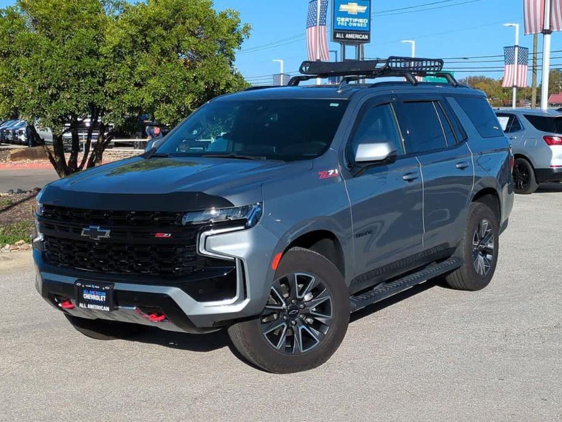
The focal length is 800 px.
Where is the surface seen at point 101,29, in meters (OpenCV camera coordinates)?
(-2.90, -2.94, 12.96)

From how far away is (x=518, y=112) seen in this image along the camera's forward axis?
16858 millimetres

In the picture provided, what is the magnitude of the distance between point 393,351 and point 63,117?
8.32 meters

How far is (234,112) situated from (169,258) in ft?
6.80

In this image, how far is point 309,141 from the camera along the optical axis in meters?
5.98

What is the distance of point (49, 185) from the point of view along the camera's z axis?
564 cm

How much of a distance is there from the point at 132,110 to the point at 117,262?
8.03 metres

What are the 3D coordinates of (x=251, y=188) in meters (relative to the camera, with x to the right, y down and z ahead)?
(-0.19, -0.15, 5.07)

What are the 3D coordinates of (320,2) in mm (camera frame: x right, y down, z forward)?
(1551, -8249, 31485)

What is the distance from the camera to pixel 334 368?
18.1 feet

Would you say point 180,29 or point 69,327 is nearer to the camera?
point 69,327

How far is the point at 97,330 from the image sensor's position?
6172 mm

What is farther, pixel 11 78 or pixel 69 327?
pixel 11 78

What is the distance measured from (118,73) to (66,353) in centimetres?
707

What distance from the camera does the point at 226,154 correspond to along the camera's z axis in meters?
6.07

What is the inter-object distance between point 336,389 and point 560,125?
41.9 ft

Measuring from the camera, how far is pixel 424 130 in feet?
23.0

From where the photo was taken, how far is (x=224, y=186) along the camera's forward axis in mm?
5042

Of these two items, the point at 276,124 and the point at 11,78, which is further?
the point at 11,78

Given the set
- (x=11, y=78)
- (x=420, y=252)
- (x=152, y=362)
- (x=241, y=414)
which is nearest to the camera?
(x=241, y=414)

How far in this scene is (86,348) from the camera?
604 centimetres

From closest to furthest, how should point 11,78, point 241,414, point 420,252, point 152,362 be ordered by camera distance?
point 241,414 < point 152,362 < point 420,252 < point 11,78

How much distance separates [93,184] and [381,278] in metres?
2.36
